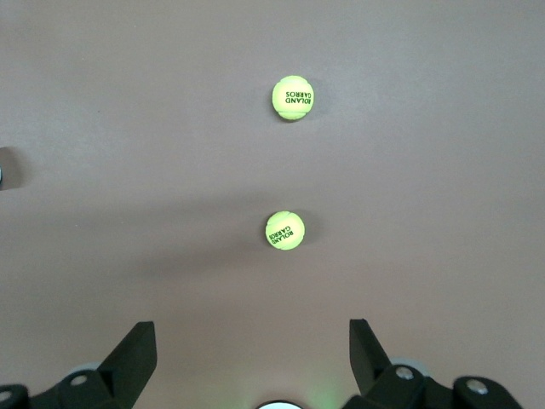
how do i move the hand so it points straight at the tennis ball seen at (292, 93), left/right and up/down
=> Move 1.7 in to the right and 7.6 in up to align with the tennis ball seen at (292, 93).
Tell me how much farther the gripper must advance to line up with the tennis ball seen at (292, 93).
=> 14.6 in or so.
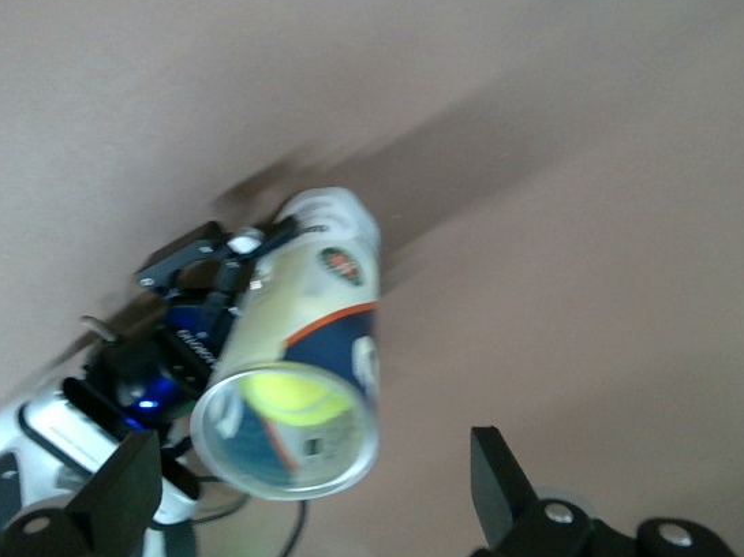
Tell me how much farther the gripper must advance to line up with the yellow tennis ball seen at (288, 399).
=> 2.8 in or so.
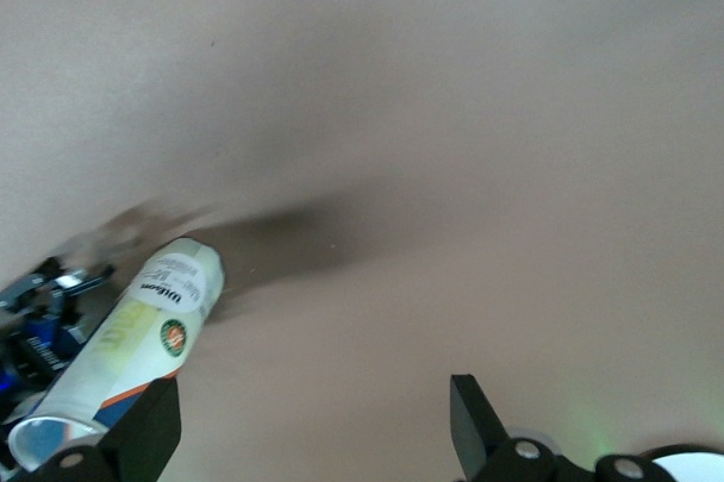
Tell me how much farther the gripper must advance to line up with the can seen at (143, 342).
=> 6.5 in or so.
